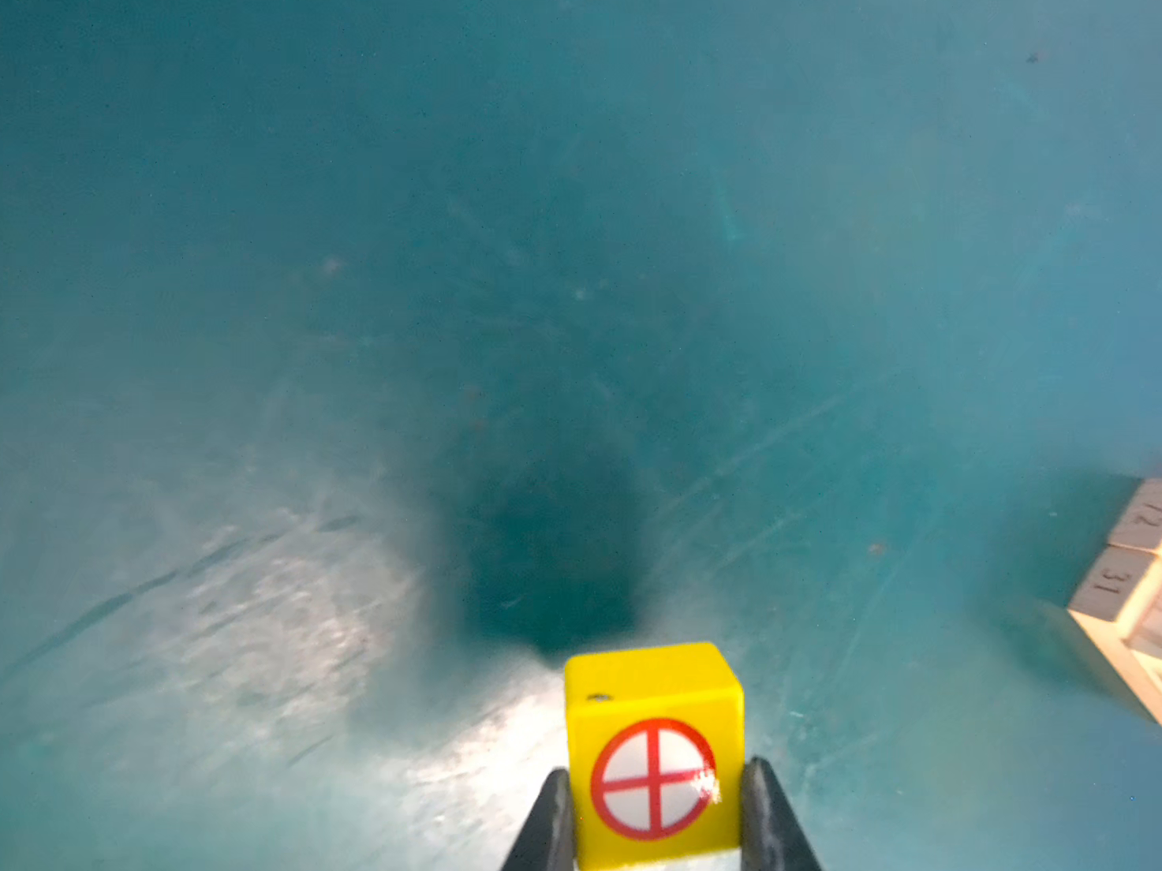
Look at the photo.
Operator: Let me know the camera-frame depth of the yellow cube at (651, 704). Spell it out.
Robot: Eighty-two millimetres.
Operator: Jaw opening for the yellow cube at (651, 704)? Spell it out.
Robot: Twenty-seven millimetres.
